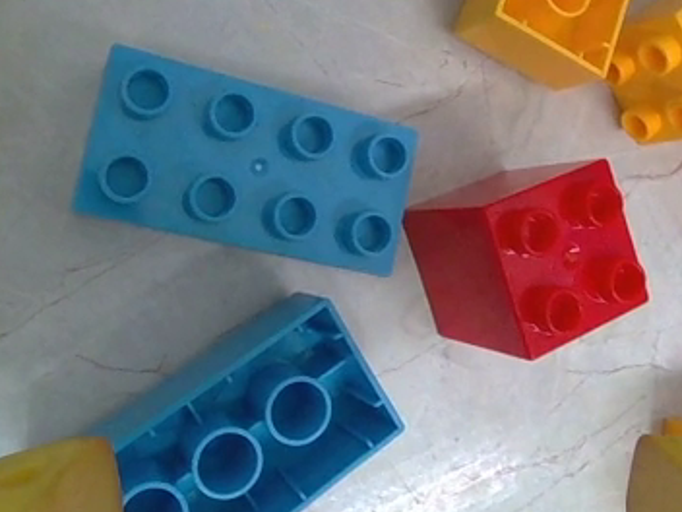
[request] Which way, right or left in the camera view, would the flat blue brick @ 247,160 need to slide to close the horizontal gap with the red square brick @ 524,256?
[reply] Right
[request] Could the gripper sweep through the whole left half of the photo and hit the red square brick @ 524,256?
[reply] No
